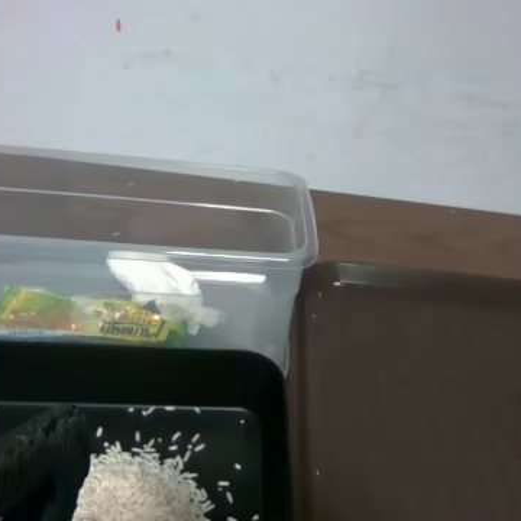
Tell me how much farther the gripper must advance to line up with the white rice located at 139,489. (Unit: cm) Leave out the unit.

9.2

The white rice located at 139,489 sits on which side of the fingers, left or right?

left

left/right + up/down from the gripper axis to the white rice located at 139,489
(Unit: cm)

8.6 to the left, 13.8 down

